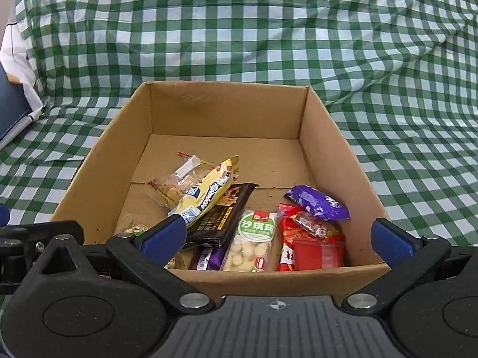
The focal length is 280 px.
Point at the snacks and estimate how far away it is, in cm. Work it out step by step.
Position in the image: (251, 220)
Edges: (234, 236), (270, 249)
Span in pixels = sqrt((270 - 234)**2 + (249 - 236)**2) = 38 px
Physical span ~ 3.8 cm
Distance from the camera = focal length * physical span / span in pixels = 280 * 3.8 / 38 = 28.0 cm
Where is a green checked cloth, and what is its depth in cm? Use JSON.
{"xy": [414, 79], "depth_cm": 70.7}
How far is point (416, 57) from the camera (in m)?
0.633
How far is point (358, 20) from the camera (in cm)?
65.1
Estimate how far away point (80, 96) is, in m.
0.580
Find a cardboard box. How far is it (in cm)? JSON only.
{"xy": [321, 133], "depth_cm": 38.5}
